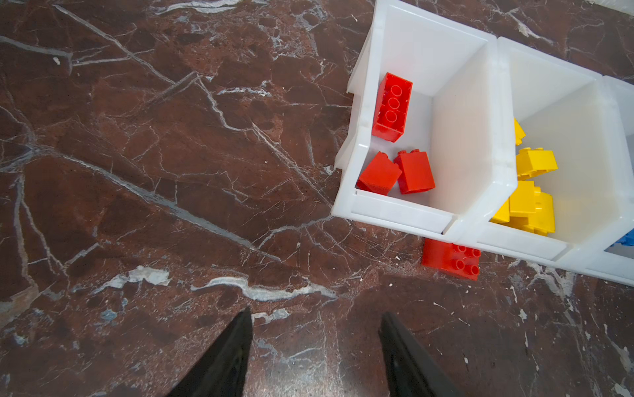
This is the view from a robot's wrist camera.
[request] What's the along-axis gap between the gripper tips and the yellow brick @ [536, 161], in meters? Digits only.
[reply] 0.149
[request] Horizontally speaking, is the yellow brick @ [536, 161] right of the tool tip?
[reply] yes
